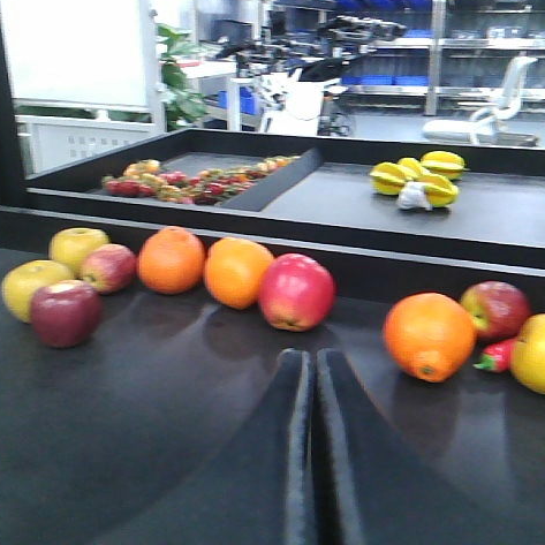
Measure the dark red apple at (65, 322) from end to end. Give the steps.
Actual span ≈ 7.6 cm
Edges: (65, 281), (65, 347)
Apparent span = 347 - 281 = 66 px
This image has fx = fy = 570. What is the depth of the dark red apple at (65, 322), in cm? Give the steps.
Distance from the camera = focal length · actual span / apparent span = 570 · 7.6 / 66 = 65.6 cm
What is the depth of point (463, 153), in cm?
147.5
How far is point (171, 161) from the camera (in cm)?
159.2
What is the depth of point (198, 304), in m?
0.780
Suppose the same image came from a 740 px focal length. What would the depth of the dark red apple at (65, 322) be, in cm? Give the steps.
Distance from the camera = focal length · actual span / apparent span = 740 · 7.6 / 66 = 85.2 cm
